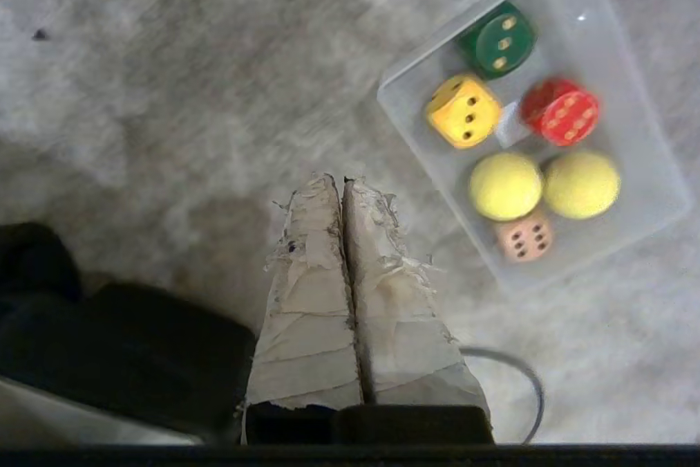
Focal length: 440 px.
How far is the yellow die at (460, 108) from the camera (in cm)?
40.2
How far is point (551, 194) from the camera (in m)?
0.43
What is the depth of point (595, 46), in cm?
40.3
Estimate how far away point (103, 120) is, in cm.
43.7
